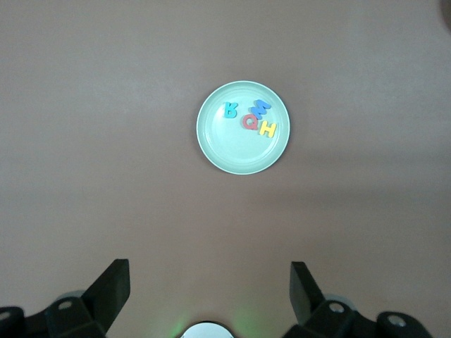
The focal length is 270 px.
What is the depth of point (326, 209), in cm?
64.5
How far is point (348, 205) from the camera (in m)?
0.643
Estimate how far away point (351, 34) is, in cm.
57.0
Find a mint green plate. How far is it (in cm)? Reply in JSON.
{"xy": [243, 152], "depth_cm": 61.5}
